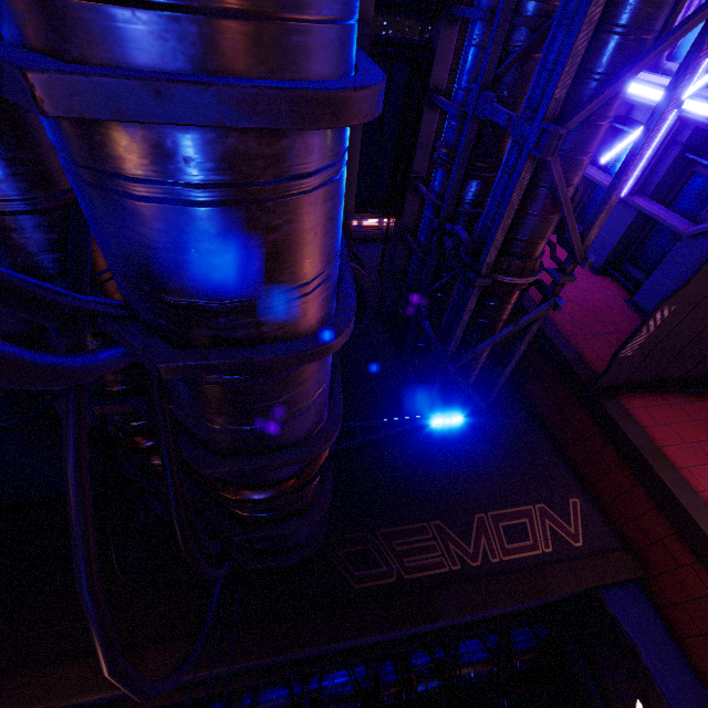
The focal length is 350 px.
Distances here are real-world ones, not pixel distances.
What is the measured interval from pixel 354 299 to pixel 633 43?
5.49 meters

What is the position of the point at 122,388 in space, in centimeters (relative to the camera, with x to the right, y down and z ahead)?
(-250, 38, 383)

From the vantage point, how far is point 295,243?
218 cm

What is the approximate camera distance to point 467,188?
27.9 feet

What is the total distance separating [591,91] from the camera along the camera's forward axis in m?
5.08

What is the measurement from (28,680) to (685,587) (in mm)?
11523

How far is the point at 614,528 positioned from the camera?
822 cm

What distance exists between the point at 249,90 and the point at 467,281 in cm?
719

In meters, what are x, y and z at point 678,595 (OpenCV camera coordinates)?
(6.36, 4.73, 6.93)

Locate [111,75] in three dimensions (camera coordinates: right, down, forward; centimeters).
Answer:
(-87, -100, 127)

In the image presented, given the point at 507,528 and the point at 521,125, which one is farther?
the point at 507,528

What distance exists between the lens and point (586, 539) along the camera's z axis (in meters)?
7.97

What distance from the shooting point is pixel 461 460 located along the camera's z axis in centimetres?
924

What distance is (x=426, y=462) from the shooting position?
29.9ft

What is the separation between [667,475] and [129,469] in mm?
9705

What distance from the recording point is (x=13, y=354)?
159 centimetres

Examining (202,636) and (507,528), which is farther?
(507,528)

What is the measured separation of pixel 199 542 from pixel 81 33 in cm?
515

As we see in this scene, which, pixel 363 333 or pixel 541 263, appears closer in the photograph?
pixel 541 263

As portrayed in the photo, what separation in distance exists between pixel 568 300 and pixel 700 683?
9136 millimetres

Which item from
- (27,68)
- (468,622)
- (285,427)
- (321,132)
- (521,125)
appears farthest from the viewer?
(468,622)

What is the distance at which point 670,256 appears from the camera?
10.2m

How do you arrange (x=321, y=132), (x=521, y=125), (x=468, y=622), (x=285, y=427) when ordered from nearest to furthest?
(x=321, y=132) → (x=285, y=427) → (x=521, y=125) → (x=468, y=622)
